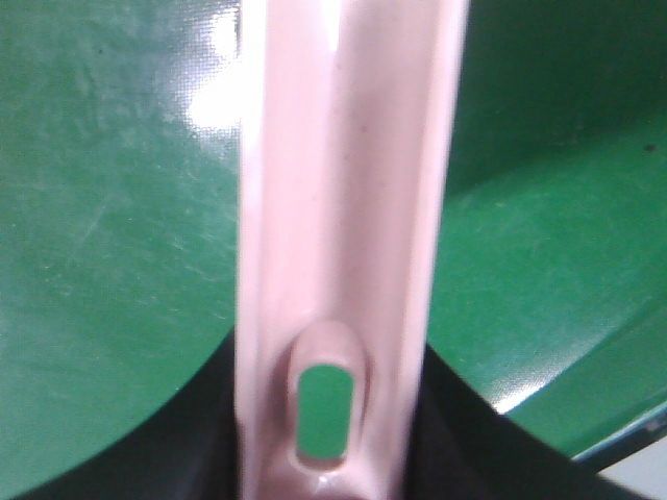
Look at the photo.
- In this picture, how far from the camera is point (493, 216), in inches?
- Maybe 6.7 inches.
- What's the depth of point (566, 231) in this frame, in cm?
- 17.1 centimeters, roughly.
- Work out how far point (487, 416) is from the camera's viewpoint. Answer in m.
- Somewhere near 0.078 meters.
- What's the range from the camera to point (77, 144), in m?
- The depth is 0.178 meters.
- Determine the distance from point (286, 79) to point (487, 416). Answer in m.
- About 0.070 meters apart.
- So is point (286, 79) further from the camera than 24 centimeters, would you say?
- no
